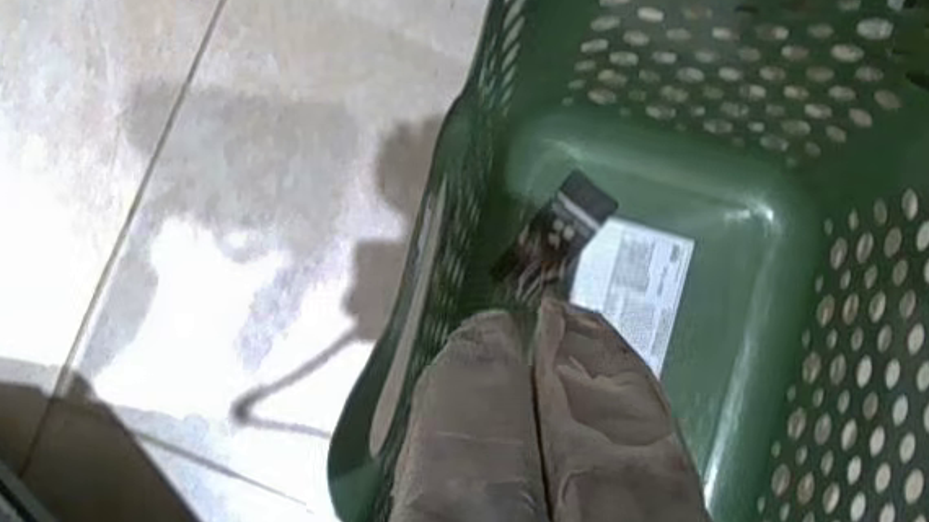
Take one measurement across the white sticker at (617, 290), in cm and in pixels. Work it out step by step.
Actual size ≈ 7.3 cm
Edge pixels: (573, 279), (677, 307)
Size in pixels = √((677 − 573)² + (307 − 279)²) = 108 px
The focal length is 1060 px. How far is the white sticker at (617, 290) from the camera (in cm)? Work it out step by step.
Distance from the camera = focal length × actual size ÷ size in pixels = 1060 × 7.3 ÷ 108 = 71.6 cm
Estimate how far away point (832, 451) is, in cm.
62.3
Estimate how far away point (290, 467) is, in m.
0.703
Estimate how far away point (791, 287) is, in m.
0.697
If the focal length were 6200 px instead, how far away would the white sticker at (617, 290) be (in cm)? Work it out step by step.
Distance from the camera = focal length × actual size ÷ size in pixels = 6200 × 7.3 ÷ 108 = 419.1 cm
